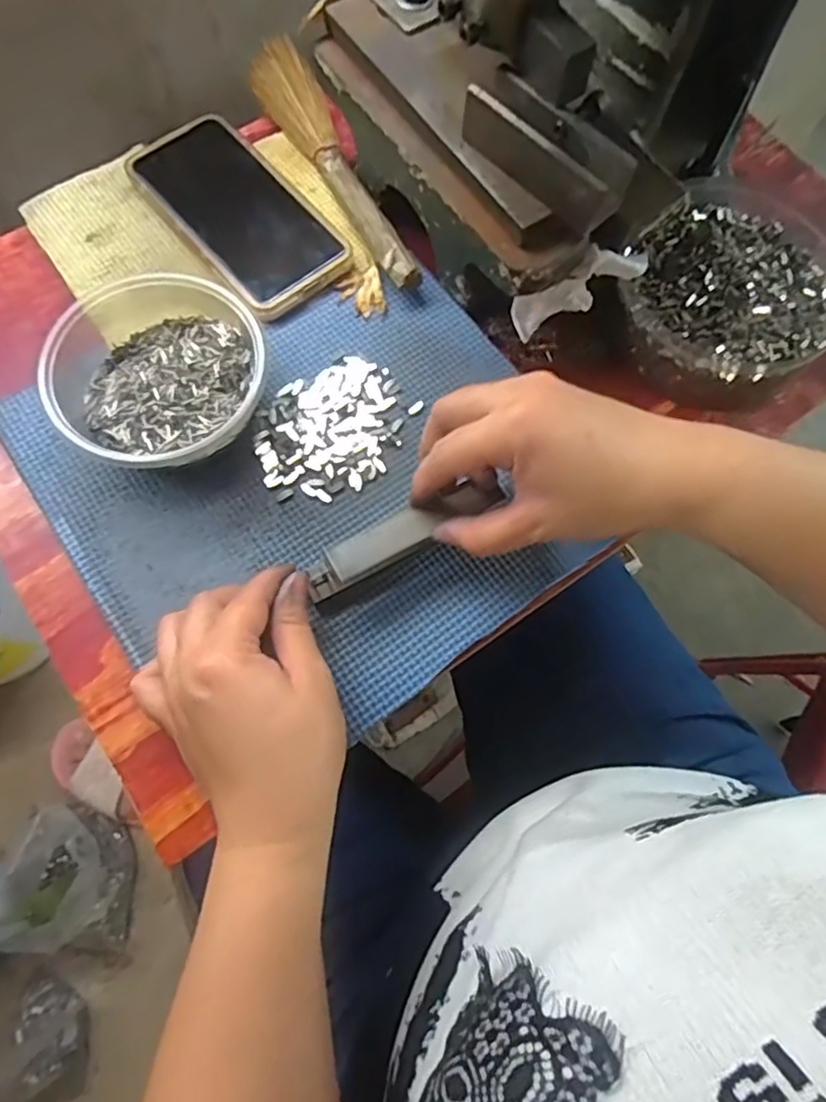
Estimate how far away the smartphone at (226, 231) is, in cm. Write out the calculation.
Edges: (167, 134), (315, 294)
Actual size parallel to the image plane: about 14.0 cm
Apparent size = sqrt((315 - 167)^2 + (294 - 134)^2) = 218 px
Focal length: about 640 px
Depth = focal length * actual size / apparent size = 640 * 14.0 / 218 = 41.1 cm
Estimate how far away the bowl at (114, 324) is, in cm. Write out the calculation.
Edges: (37, 370), (265, 370)
Actual size parallel to the image plane: about 12.6 cm
Apparent size = 265 - 37 = 228 px
Depth = focal length * actual size / apparent size = 640 * 12.6 / 228 = 35.4 cm
